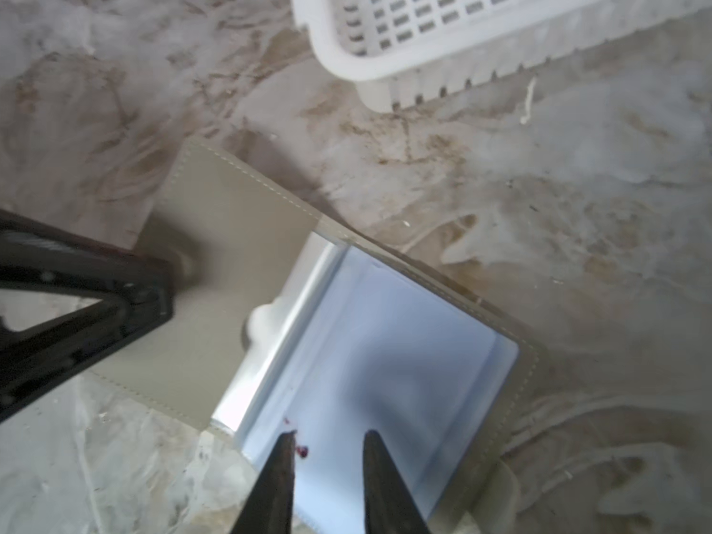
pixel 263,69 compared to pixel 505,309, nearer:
pixel 505,309
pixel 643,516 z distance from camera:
114 millimeters
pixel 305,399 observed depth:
127 millimeters
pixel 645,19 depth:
126 millimeters
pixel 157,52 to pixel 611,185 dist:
227 millimeters
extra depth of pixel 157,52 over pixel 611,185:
46 millimeters
